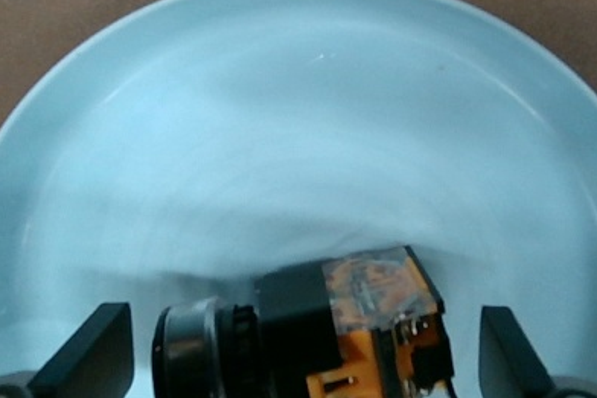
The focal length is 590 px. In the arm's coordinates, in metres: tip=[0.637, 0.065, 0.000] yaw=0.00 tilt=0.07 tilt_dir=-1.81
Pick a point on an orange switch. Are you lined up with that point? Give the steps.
Orange switch: at (338, 354)
Going straight down, the gripper lands at: (305, 338)
Offset right in the image: about 0.010 m
Offset up in the image: about 0.014 m (measured in the arm's xy plane; from this camera angle, the point appears below the landing spot)
Image right, in the arm's axes = (cos(yaw), sin(yaw)) = (cos(0.00), sin(0.00)) = (1.000, 0.000)
Image up, in the arm's axes = (-sin(yaw), cos(yaw)) = (0.000, 1.000)
Move = offset right * image right + offset up * image up = 0.010 * (1.000, 0.000) + 0.014 * (0.000, 1.000) = (0.010, 0.014) m
New position = tip + move = (0.637, 0.065) + (0.010, 0.014) = (0.647, 0.079) m
Length of the move = sqrt(0.010^2 + 0.014^2) = 0.017 m
Lined up (within 0.02 m)? 0.017 < 0.02, so yes
